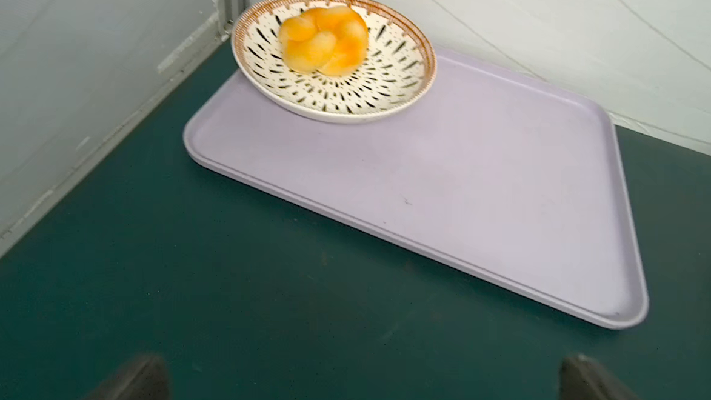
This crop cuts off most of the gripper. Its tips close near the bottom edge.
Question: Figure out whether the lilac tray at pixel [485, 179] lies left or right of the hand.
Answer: Right

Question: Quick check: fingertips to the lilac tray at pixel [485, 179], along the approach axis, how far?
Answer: 251 millimetres

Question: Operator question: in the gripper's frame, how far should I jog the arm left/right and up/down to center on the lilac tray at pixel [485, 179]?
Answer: Right: 113 millimetres, down: 100 millimetres

